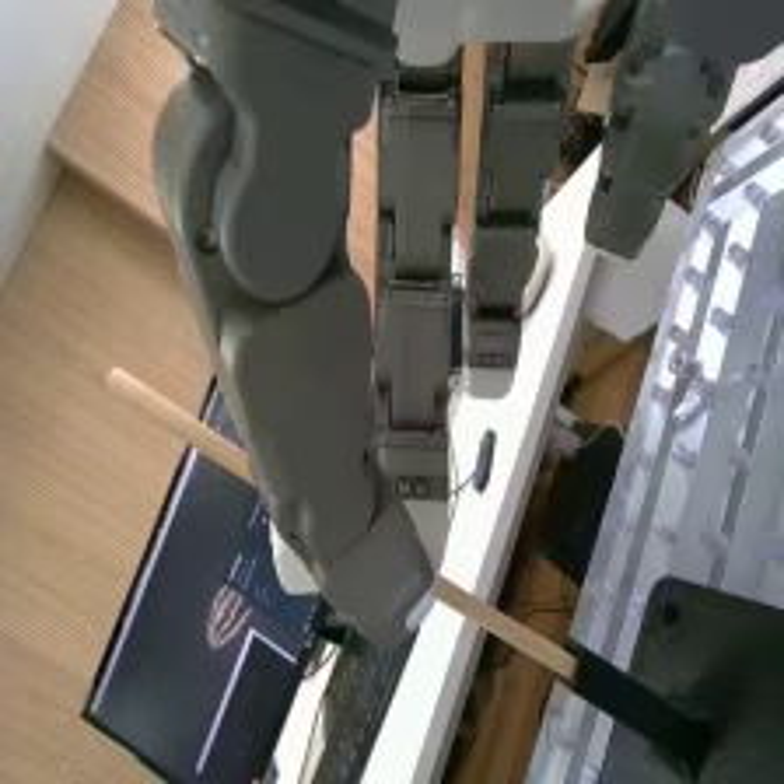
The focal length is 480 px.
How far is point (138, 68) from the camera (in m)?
2.369
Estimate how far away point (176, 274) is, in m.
2.600
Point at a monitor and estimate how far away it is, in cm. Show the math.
Location: (201, 596)
Endpoints: (127, 595), (306, 666)
Apparent size = sqrt((306 - 127)**2 + (666 - 595)**2) = 193 px
True size ~ 33.0 cm
Depth = focal length * true size / apparent size = 480 * 33.0 / 193 = 82.1 cm
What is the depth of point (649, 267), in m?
0.614
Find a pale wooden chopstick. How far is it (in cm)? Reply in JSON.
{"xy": [498, 624], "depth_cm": 13.5}
